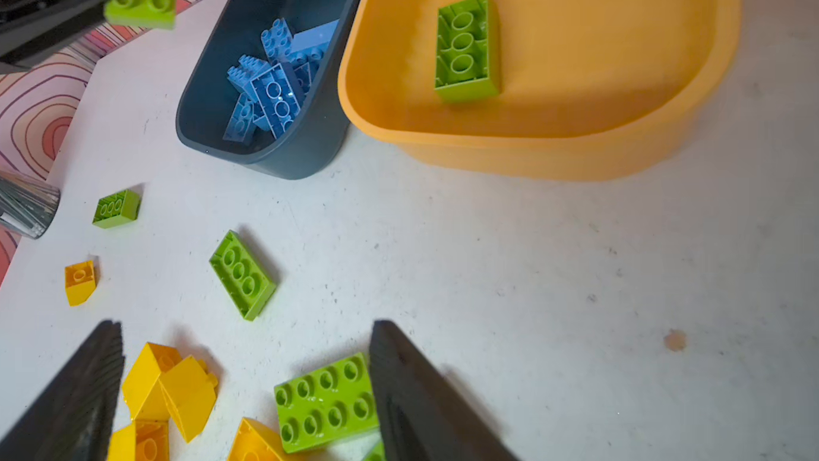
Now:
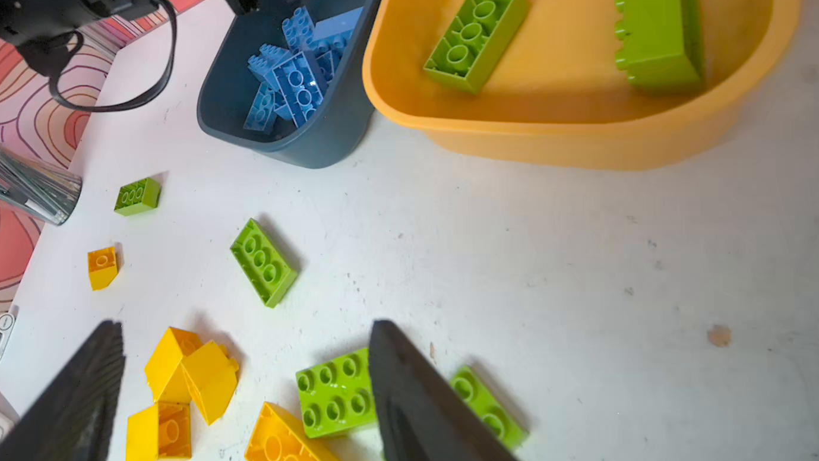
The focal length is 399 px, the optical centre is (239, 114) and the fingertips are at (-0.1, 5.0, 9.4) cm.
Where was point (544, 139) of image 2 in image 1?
[512, 151]
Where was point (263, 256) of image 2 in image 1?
[242, 269]
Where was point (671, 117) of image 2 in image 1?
[629, 129]
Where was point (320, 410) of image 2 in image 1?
[298, 424]
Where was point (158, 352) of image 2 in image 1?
[135, 368]
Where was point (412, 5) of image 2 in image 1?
[386, 18]
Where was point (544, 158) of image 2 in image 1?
[512, 170]
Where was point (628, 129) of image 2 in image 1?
[589, 141]
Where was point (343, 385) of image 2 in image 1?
[321, 398]
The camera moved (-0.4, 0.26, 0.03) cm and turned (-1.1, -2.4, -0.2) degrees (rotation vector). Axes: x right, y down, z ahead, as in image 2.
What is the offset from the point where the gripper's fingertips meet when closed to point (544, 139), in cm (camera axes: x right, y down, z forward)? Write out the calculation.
In image 1: (512, 151)
Lens distortion: small
Without the rotation = (512, 151) rotated by (1.1, 2.4, 0.2) degrees = (537, 145)
Disparity in x = 537 − 544 = -7 px, too small to triangulate
Estimated depth ≈ 16.8 cm
Right of the camera = (x − centre x) × depth ÷ focal length = (544 − 239) × 16.8 ÷ 399 = 12.8 cm
Down from the camera = (y − centre y) × depth ÷ focal length = (139 − 114) × 16.8 ÷ 399 = 1.1 cm
Offset = (right, down, depth) − fingertips = (12.8, 1.1, 16.8) − (-0.1, 5.0, 9.4) = (12.9, -3.9, 7.4) cm
Between the fingers? no
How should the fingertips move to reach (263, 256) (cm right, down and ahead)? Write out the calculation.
In image 1: (242, 269)
Lens distortion: small
Without the rotation = (242, 269) rotated by (1.1, 2.4, 0.2) degrees = (258, 260)
Disparity in x = 258 − 263 = -5 px, too small to triangulate
Estimated depth ≈ 31.5 cm
Right of the camera ≈ 1.9 cm
Down from the camera ≈ 10.5 cm
Offset = (right, down, depth) − fingertips = (1.9, 10.5, 31.5) − (-0.1, 5.0, 9.4) = (2.0, 5.5, 22.1) cm
Between the fingers? no
